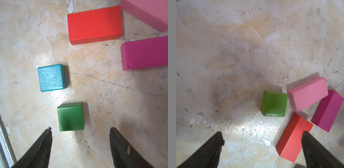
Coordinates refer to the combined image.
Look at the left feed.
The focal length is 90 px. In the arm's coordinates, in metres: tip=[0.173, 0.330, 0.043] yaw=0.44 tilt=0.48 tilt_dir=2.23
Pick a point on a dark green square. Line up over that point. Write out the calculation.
Dark green square: pixel (70, 116)
Spot straight below the gripper: (81, 127)
Error right in the picture ≈ -0.013 m
Error up in the picture ≈ 0.013 m
Picture right, in the arm's axes = (cos(yaw), sin(yaw)) = (cos(0.44), sin(0.44)) = (0.905, 0.426)
Picture up, in the arm's axes = (-sin(yaw), cos(yaw)) = (-0.426, 0.905)
Move = error right · picture right + error up · picture up = -0.013 · (0.905, 0.426) + 0.013 · (-0.426, 0.905) = (-0.017, 0.006) m
New position = tip + move = (0.173, 0.330) + (-0.017, 0.006) = (0.156, 0.336) m
Length of the move = √((-0.017)² + 0.006²) = 0.018 m
Lined up already (within 0.02 m)? 0.018 < 0.02, so yes
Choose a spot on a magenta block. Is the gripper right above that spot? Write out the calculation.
Magenta block: pixel (153, 52)
Spot straight below the gripper: (81, 127)
Error right in the picture ≈ 0.079 m
Error up in the picture ≈ 0.083 m
Picture right, in the arm's axes = (cos(yaw), sin(yaw)) = (cos(0.44), sin(0.44)) = (0.905, 0.426)
Picture up, in the arm's axes = (-sin(yaw), cos(yaw)) = (-0.426, 0.905)
Move = error right · picture right + error up · picture up = 0.079 · (0.905, 0.426) + 0.083 · (-0.426, 0.905) = (0.036, 0.109) m
New position = tip + move = (0.173, 0.330) + (0.036, 0.109) = (0.209, 0.439) m
Length of the move = √(0.036² + 0.109²) = 0.115 m
Lined up (within 0.02 m)? 0.115 ≥ 0.02, so no
